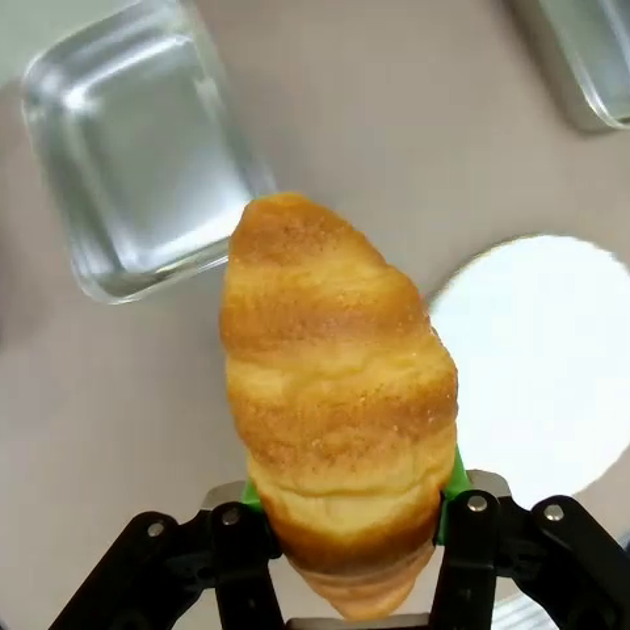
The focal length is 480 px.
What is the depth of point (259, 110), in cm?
30.8
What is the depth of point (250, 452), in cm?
10.8
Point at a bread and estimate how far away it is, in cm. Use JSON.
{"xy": [341, 374], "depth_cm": 10.0}
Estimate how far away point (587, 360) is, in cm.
34.3
